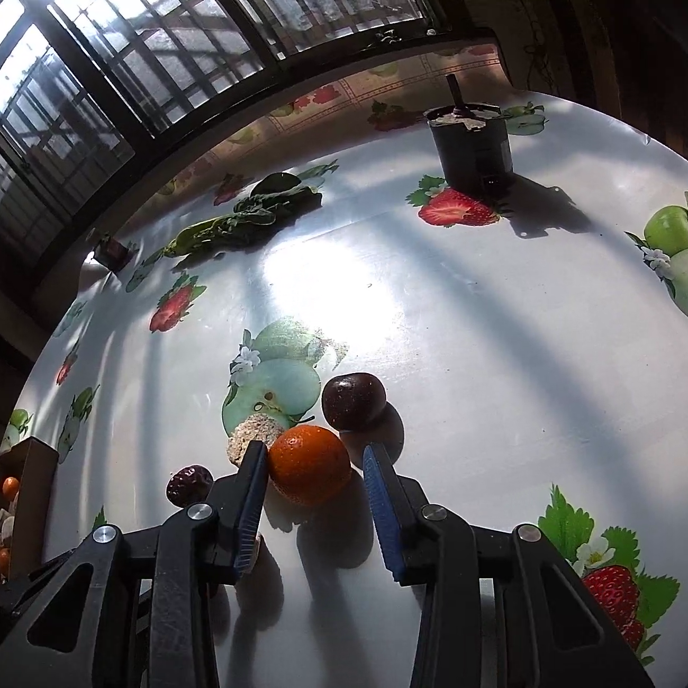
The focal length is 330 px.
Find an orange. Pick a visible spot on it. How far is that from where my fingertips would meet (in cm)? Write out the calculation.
Where the fingertips would meet: pixel (315, 455), depth ≈ 12.9 cm
Orange: pixel (307, 459), depth ≈ 11.1 cm
Ahead = object depth − fingertip depth = 11.1 − 12.9 = -1.8 cm
Right of the fingertips ≈ -0.3 cm
Down from the fingertips ≈ -0.4 cm
Total distance = √(ahead² + right² + down²) = √((-1.8)² + (-0.3)² + (-0.4)²) = 1.9 cm
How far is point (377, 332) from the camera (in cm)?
16.4
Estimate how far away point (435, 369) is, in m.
0.14
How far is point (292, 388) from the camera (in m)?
0.17
